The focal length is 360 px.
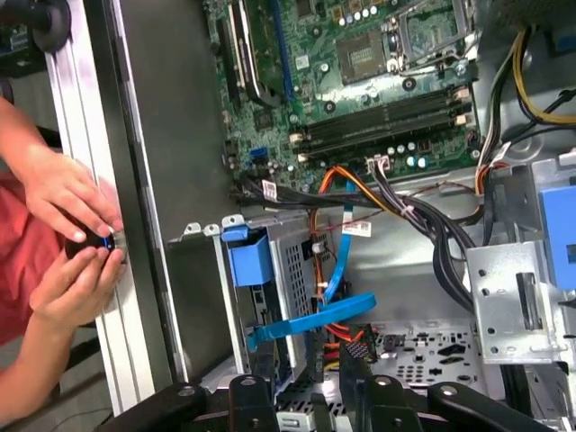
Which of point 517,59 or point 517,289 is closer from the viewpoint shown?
point 517,289

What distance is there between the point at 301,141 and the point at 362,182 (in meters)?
0.089

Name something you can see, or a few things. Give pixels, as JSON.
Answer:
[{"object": "blue flat cable", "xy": [342, 258]}]

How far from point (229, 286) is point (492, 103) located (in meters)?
0.259

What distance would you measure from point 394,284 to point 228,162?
0.215 meters

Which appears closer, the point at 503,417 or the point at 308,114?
the point at 503,417

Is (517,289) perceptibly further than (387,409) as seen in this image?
Yes

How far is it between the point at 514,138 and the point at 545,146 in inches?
0.95

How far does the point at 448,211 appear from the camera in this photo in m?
0.328

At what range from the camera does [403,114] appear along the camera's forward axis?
12.43 inches

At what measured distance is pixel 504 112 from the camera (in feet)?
0.979

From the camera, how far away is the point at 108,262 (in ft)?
1.542

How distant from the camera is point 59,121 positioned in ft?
1.734

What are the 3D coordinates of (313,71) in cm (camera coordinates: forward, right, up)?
(35.3, 2.8, 14.7)

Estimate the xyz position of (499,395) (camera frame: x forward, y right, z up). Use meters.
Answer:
(0.211, 0.128, -0.105)

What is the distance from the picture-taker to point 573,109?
0.924ft

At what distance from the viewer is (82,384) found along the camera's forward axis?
1.345 m

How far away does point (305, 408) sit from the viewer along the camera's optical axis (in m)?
0.226
